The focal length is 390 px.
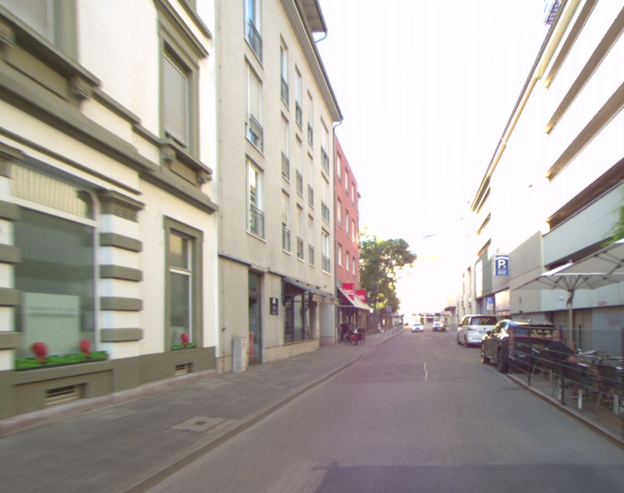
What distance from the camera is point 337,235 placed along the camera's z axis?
2545 cm

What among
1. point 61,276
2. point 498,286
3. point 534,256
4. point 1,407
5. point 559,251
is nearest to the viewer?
point 1,407

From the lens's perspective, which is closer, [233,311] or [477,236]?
[233,311]

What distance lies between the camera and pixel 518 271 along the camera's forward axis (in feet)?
78.5

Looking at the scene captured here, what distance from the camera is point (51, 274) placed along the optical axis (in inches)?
267

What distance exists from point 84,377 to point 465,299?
175ft

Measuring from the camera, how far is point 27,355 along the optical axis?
6.15 meters

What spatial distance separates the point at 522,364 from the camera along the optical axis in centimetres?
752

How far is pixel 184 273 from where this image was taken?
9934 mm

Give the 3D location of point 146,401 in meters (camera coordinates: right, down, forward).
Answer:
(-3.05, 2.95, 7.84)

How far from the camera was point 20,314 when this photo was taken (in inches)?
241

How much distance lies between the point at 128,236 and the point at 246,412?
12.2 feet

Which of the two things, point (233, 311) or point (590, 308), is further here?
point (590, 308)

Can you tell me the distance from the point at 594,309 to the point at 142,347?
14.4 m

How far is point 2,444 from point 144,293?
137 inches

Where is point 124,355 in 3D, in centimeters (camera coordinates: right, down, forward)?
(-317, 195, 743)

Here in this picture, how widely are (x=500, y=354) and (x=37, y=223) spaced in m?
10.2

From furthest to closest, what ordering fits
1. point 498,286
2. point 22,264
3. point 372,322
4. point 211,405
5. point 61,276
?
point 372,322
point 498,286
point 211,405
point 61,276
point 22,264

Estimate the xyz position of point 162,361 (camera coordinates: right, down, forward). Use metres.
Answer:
(-2.96, 2.39, 8.57)

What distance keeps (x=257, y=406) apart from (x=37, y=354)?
343 centimetres

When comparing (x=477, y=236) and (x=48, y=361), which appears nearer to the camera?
(x=48, y=361)

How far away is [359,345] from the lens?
2408 centimetres

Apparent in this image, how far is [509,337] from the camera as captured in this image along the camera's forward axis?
900 centimetres
